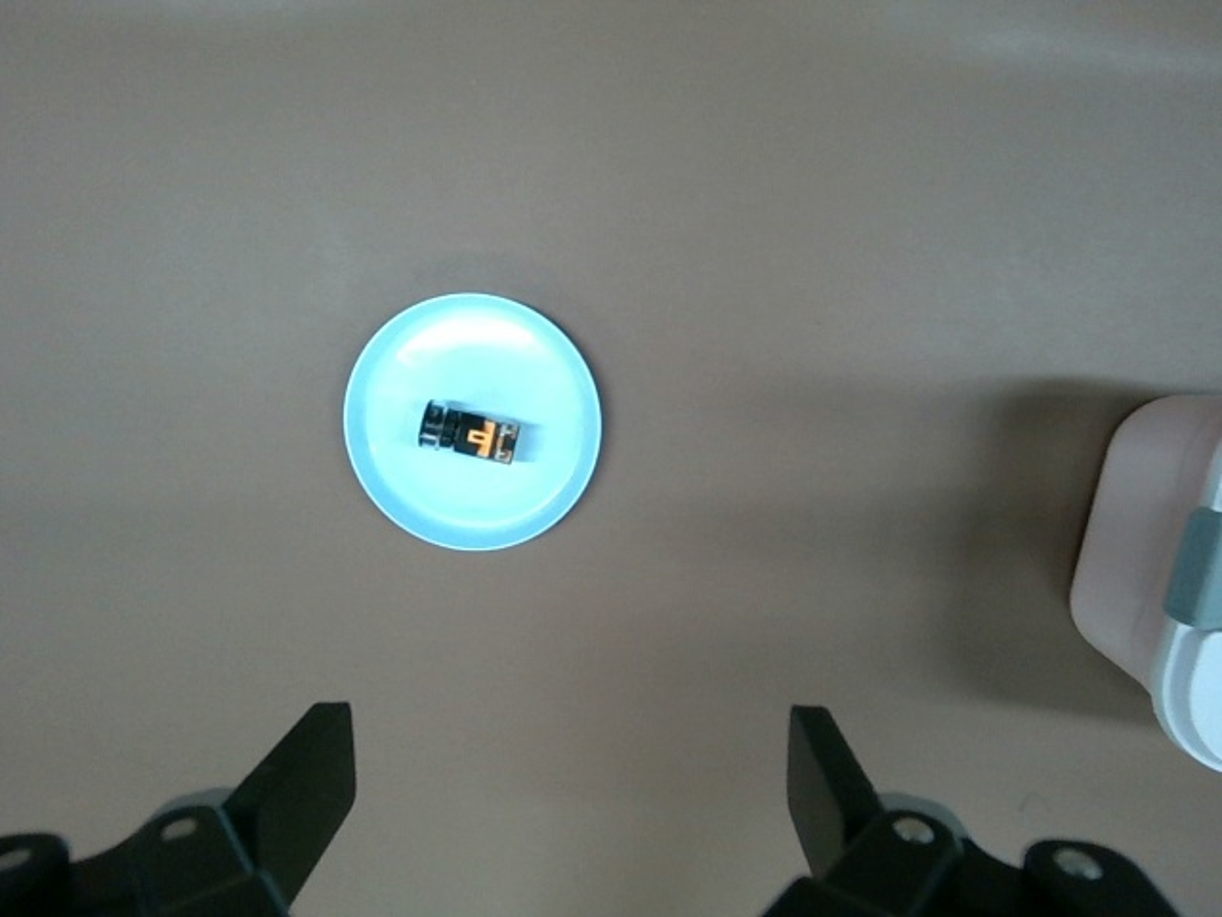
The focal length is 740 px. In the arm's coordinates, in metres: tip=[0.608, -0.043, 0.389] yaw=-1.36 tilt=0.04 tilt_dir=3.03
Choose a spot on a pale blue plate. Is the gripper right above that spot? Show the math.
Pale blue plate: at (472, 352)
Going straight down, the gripper lands at: (610, 483)
Gap right in the image ≈ -0.097 m
Gap up in the image ≈ 0.098 m
Image right, in the arm's axes = (cos(yaw), sin(yaw)) = (cos(-1.36), sin(-1.36)) = (0.209, -0.978)
Image up, in the arm's axes = (-sin(yaw), cos(yaw)) = (0.978, 0.209)
Move = gap right × image right + gap up × image up = -0.097 × (0.209, -0.978) + 0.098 × (0.978, 0.209) = (0.076, 0.115) m
Target = tip + move = (0.608, -0.043) + (0.076, 0.115) = (0.684, 0.072) m
Length of the move = √(0.076² + 0.115²) = 0.138 m
Lined up (within 0.02 m)? 0.138 ≥ 0.02, so no
